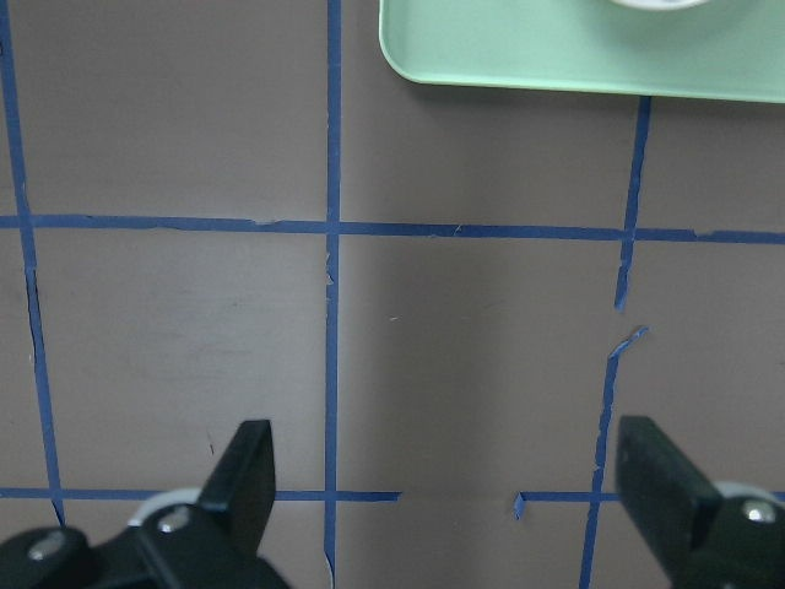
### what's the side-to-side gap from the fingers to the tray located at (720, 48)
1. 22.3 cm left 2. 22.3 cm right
2

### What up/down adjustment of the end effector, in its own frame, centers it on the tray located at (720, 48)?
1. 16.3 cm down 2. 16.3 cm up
2

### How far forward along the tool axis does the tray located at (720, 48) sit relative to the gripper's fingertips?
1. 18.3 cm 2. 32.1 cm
2

